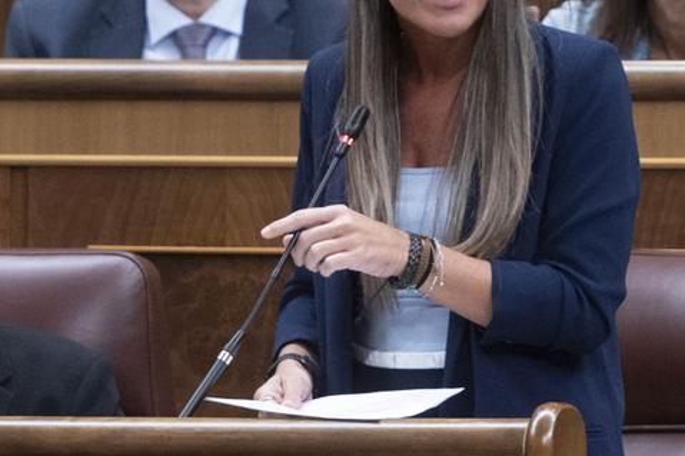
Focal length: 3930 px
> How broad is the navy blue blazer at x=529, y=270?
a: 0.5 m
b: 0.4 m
b
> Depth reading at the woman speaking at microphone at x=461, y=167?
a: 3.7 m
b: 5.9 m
a
